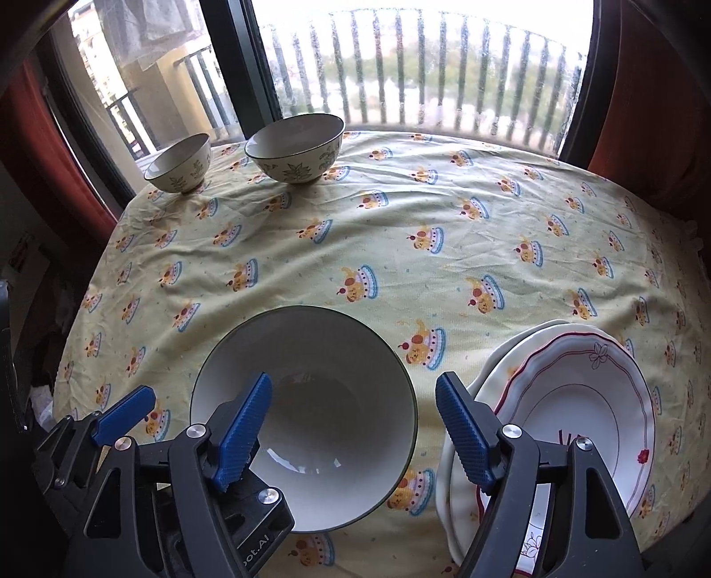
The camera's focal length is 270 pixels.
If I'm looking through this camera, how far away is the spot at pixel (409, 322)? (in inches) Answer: Approximately 9 inches.
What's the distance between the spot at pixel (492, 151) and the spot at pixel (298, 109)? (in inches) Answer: Approximately 19 inches.
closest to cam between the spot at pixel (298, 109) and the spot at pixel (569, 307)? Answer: The spot at pixel (569, 307).
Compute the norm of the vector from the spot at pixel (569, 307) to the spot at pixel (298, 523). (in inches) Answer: Approximately 11 inches.
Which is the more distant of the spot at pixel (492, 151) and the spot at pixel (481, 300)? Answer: The spot at pixel (492, 151).
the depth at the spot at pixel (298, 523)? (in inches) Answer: Approximately 4 inches.
